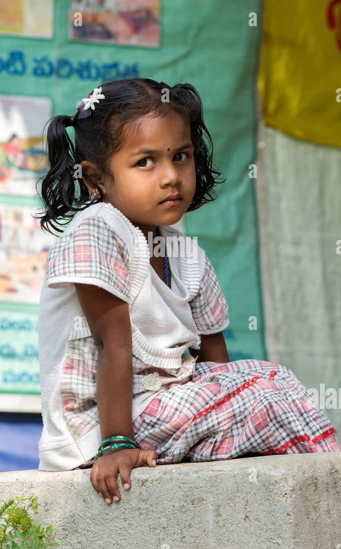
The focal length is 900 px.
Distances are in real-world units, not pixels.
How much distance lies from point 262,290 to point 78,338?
182cm

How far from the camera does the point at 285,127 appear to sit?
413cm

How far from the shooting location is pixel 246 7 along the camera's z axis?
4.08 meters

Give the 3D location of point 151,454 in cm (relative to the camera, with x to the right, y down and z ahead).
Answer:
(-4, 42, 212)

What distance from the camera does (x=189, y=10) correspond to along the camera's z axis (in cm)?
397

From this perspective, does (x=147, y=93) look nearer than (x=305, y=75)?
Yes

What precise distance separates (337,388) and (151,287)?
200 centimetres

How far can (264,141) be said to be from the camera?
410 centimetres

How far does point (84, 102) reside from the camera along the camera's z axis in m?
2.56

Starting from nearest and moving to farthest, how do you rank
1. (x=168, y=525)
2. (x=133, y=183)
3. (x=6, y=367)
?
1. (x=168, y=525)
2. (x=133, y=183)
3. (x=6, y=367)

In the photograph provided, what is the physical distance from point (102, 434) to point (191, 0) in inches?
95.1

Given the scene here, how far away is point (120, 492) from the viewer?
2.04 m

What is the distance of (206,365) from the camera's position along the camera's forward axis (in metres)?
2.58

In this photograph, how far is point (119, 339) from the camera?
2.22 metres

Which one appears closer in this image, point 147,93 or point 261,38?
point 147,93

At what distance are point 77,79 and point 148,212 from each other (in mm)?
1619

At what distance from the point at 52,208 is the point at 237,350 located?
159cm

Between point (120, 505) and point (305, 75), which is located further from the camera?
point (305, 75)

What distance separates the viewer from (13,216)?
12.1ft

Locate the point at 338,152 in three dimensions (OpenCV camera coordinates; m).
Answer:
(0.79, -0.58, 4.24)

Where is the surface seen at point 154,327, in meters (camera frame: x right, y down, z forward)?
(-0.04, 0.14, 2.38)

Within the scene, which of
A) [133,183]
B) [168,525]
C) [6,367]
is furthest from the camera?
[6,367]

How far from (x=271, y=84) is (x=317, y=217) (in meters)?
0.64
